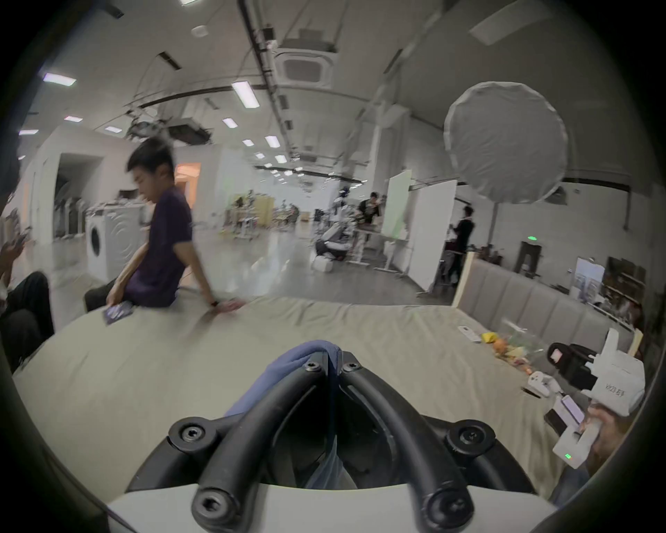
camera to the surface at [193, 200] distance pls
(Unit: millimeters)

5407

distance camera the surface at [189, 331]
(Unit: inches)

19.6

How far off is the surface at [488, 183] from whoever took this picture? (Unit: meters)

1.005

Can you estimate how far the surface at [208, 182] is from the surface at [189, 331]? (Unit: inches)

270.7

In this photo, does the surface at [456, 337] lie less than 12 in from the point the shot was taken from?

No

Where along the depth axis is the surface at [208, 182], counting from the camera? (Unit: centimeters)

538.9

